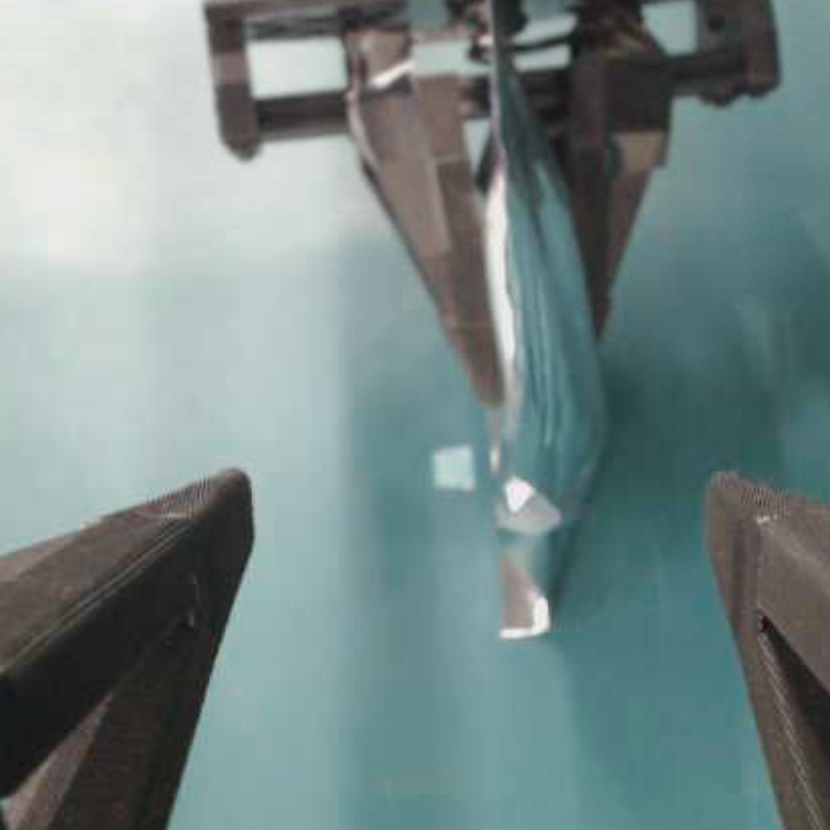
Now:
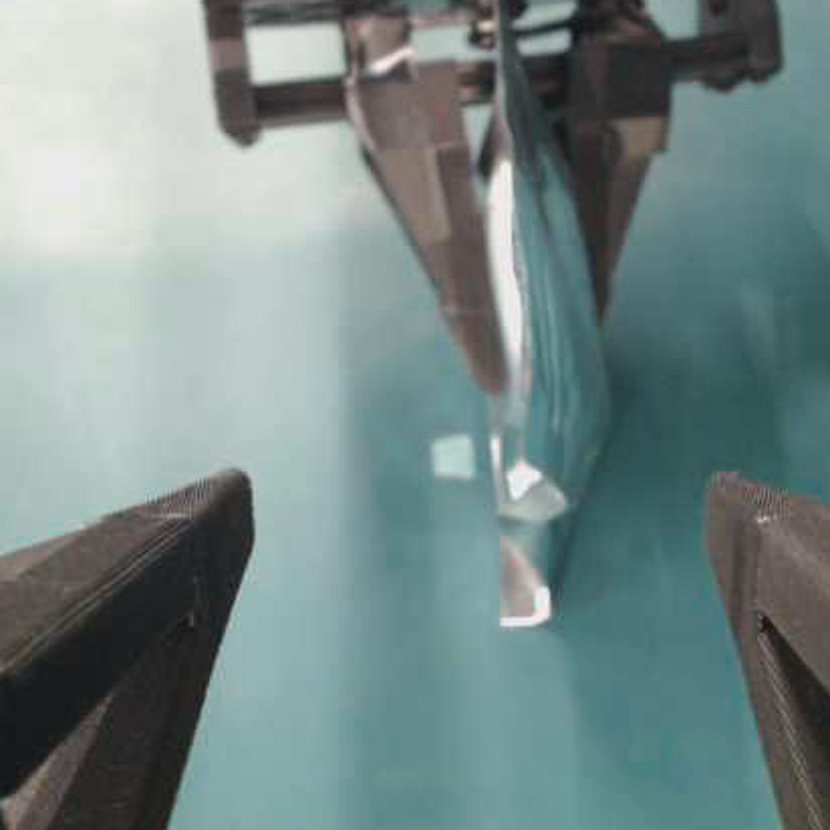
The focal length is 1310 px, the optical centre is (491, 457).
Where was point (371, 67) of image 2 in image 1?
[372, 82]
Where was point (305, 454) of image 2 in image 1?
[305, 465]
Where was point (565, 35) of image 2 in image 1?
[564, 50]
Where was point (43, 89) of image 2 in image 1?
[46, 102]
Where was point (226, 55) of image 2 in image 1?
[228, 69]
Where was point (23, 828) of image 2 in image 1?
on the gripper
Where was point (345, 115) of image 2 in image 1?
[346, 129]
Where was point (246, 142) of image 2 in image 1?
[248, 155]
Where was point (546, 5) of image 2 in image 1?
[546, 20]
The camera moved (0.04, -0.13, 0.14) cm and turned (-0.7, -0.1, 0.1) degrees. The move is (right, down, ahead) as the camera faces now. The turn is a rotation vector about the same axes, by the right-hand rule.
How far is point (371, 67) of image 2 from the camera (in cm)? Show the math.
Match in image 1: (372, 82)
Lens distortion: small
With the camera's turn undone = (372, 82) rotated by (0.7, 0.1, -0.1) degrees = (373, 65)
Shift in x = 373 - 371 = 2 px, too small to triangulate
Depth by eye ≈ 33.4 cm
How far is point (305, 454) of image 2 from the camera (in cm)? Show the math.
Match in image 1: (305, 465)
Lens distortion: small
With the camera's turn undone = (305, 465) rotated by (0.7, 0.1, -0.1) degrees = (307, 449)
Shift in y = 449 - 454 = -5 px, too small to triangulate
Depth by eye ≈ 41.5 cm
